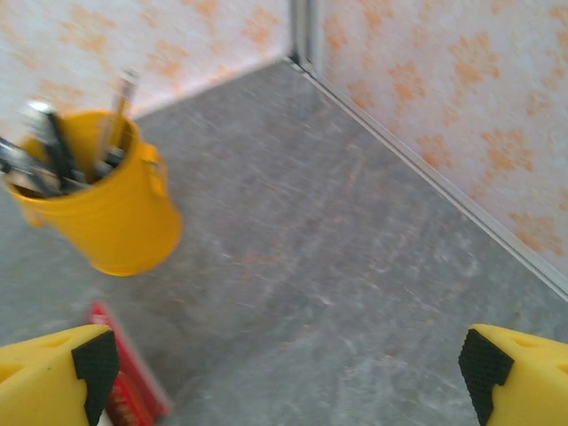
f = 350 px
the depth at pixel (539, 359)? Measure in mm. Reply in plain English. The depth is 70 millimeters.
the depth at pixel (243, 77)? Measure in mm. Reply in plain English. The depth is 492 millimeters.
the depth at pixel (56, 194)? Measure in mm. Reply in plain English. The depth is 238 millimeters.
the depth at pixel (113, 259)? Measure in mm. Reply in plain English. The depth is 296 millimeters.
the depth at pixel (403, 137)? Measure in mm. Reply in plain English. The depth is 450 millimeters.
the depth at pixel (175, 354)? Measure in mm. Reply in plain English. The depth is 277 millimeters.
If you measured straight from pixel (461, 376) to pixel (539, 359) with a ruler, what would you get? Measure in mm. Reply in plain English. Straight line: 227 millimeters.
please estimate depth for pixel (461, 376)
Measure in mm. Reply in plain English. 260 millimeters from the camera.
